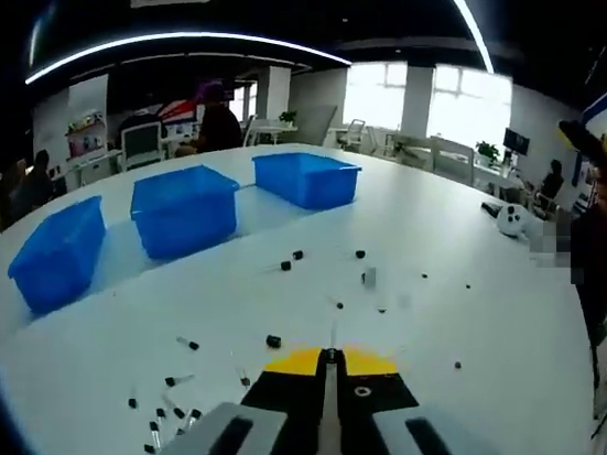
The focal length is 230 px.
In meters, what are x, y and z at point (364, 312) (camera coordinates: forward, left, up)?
(0.157, -0.044, -0.062)

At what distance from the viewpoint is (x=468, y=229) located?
30.4 cm

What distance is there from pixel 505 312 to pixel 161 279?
31.7 centimetres

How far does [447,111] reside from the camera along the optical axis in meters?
3.486

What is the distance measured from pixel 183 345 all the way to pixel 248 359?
1.81 inches

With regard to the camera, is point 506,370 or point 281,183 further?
point 281,183

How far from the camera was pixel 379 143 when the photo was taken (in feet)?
14.612

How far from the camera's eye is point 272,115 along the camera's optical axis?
19.043 ft

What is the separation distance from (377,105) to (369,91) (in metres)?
0.384

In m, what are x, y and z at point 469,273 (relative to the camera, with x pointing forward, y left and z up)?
(0.199, -0.177, -0.047)

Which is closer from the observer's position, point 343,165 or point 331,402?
point 331,402

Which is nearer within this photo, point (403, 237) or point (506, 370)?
point (506, 370)

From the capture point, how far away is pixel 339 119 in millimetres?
5116

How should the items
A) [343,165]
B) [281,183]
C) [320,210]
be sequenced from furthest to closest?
1. [343,165]
2. [281,183]
3. [320,210]

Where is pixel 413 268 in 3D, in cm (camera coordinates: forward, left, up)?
(20.8, -10.8, -3.9)

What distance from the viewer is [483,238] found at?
0.915ft

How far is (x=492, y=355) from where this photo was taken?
10.6 cm

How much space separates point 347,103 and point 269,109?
2129mm

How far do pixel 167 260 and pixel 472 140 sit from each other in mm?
4827

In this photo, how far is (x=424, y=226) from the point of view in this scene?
11.83 inches

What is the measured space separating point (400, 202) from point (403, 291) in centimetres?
25.0

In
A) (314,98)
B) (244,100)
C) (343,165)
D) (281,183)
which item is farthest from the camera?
(244,100)

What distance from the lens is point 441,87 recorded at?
3.395m
